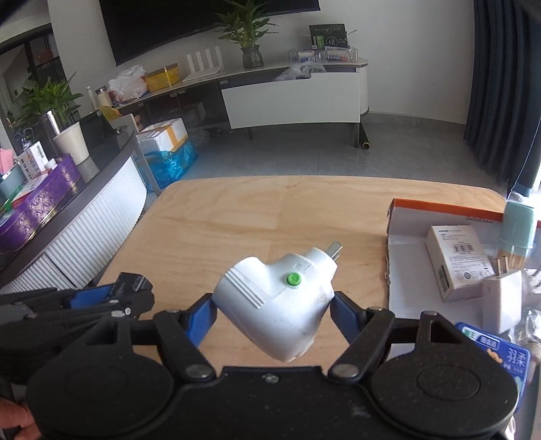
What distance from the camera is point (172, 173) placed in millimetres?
1175

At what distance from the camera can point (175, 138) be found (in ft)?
3.831

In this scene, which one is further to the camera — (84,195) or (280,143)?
(280,143)

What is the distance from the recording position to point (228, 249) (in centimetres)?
29.4

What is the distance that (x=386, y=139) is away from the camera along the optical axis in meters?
1.222

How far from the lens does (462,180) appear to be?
2.969ft

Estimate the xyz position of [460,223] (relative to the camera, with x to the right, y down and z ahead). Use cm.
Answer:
(20.4, -1.6, 21.8)

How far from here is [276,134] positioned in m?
1.422

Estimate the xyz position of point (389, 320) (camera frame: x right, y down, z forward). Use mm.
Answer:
(43, 30, 82)

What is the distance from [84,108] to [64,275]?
2018mm

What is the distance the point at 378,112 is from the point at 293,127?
553mm

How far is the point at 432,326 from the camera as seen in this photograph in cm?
7.5

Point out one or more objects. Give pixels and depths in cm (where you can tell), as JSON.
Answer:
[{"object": "small white charger", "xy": [500, 301]}, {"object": "open cardboard box", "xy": [406, 230], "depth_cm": 25.0}, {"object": "white carton", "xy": [456, 261], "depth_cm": 19.1}, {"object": "blue packet", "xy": [497, 352]}, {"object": "white plug adapter", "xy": [277, 298], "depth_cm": 11.3}]

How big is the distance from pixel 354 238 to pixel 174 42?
1670 mm

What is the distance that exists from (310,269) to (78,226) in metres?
0.553

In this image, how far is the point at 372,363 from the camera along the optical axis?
60mm

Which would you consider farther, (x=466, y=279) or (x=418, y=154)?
(x=418, y=154)

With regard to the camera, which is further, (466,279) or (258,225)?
(258,225)
